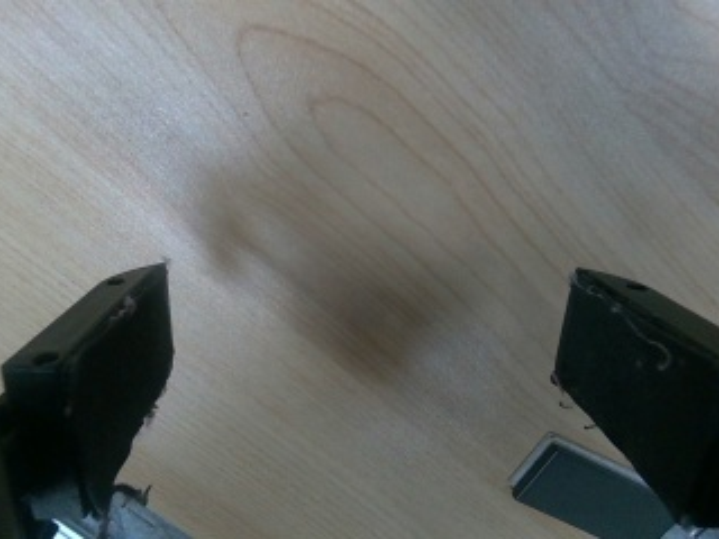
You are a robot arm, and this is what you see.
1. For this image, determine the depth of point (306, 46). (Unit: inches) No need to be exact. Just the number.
4
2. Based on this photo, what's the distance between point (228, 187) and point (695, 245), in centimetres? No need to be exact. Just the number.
11
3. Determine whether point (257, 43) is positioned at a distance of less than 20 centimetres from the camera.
Yes.
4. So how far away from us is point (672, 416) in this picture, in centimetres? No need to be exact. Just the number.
7
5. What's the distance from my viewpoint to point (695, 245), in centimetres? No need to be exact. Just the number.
12
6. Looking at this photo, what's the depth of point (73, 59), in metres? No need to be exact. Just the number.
0.10
